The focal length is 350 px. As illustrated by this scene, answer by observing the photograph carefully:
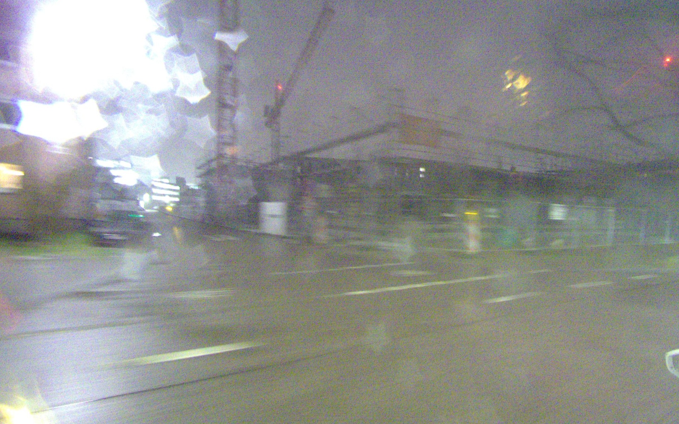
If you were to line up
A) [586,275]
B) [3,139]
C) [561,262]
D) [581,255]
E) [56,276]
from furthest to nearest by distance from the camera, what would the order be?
[3,139] → [581,255] → [561,262] → [586,275] → [56,276]

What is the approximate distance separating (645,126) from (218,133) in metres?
39.4

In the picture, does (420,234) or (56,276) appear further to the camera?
(420,234)

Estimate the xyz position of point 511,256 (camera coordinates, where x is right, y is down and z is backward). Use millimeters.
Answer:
(5846, 1446, -11982)

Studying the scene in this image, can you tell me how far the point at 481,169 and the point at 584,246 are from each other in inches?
453

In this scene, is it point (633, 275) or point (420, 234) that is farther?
point (420, 234)

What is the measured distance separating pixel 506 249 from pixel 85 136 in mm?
23374

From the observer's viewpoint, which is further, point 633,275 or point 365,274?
point 633,275

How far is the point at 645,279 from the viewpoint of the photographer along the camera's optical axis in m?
8.91

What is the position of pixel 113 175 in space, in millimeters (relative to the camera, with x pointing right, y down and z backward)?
(-7933, -1229, -12422)

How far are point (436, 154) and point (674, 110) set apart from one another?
11.2 meters

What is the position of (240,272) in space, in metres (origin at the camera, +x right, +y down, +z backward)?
(-2.45, 1.46, -8.79)

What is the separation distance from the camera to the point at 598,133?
59.2 ft

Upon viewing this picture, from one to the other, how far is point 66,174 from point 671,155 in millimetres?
25954

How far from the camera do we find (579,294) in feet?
22.6

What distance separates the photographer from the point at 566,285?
25.0 ft

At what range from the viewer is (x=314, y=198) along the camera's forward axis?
16.8 metres

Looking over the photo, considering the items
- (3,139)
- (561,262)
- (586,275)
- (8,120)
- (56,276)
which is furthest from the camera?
(8,120)

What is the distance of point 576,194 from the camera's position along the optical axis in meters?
34.8

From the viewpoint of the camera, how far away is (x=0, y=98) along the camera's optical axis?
1592cm

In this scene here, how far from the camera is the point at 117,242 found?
14174 mm

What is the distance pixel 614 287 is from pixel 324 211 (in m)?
10.1

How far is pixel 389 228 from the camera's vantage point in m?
20.9
